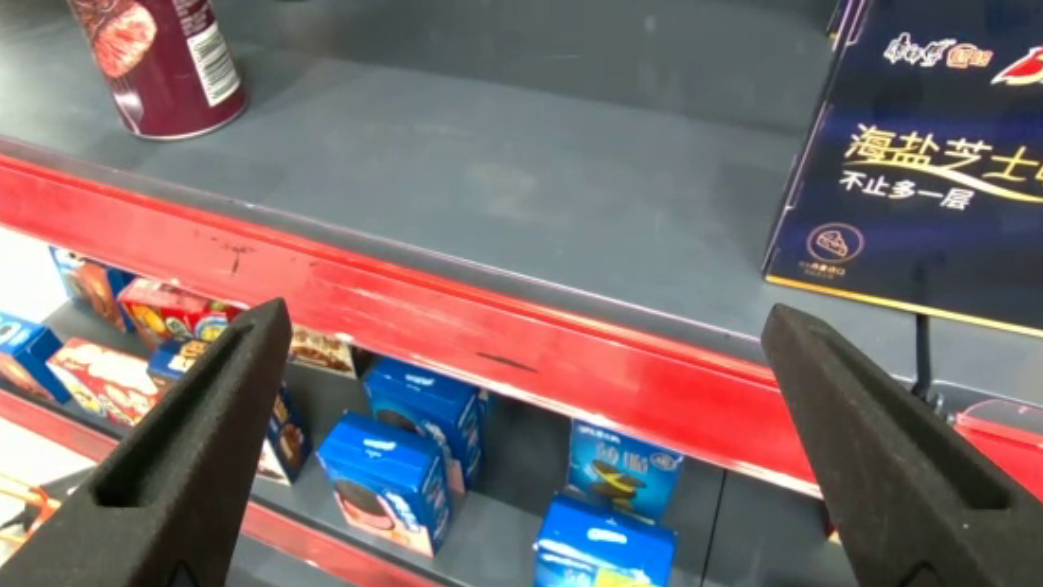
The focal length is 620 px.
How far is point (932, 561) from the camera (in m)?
0.077
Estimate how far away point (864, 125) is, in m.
0.189
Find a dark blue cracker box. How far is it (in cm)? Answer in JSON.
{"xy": [383, 462], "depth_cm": 50.9}
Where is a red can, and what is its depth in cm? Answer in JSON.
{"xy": [163, 59], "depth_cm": 29.4}
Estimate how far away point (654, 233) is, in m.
0.259
